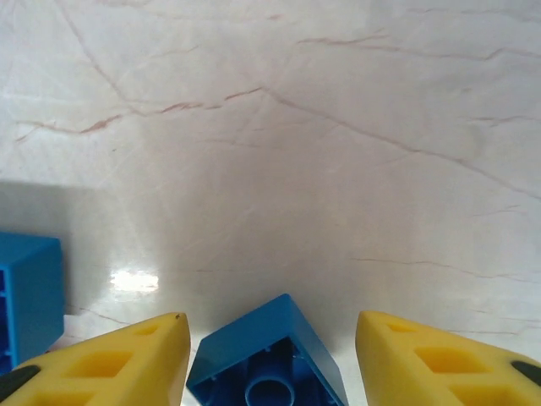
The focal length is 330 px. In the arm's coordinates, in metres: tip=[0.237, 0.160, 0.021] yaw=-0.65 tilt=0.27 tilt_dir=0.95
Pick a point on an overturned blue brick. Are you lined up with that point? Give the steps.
Overturned blue brick: at (266, 364)
Going straight down, the gripper lands at: (271, 329)
Gap right in the image ≈ -0.001 m
Gap up in the image ≈ -0.005 m
Image right, in the arm's axes = (cos(yaw), sin(yaw)) = (cos(-0.65), sin(-0.65)) = (0.796, -0.605)
Image up, in the arm's axes = (-sin(yaw), cos(yaw)) = (0.605, 0.796)
Move = gap right × image right + gap up × image up = -0.001 × (0.796, -0.605) + (-0.005) × (0.605, 0.796) = (-0.004, -0.003) m
Target = tip + move = (0.237, 0.160) + (-0.004, -0.003) = (0.233, 0.157) m
Distance to move = √((-0.004)² + (-0.003)²) = 0.005 m
Lined up (within 0.02 m)? 0.005 < 0.02, so yes
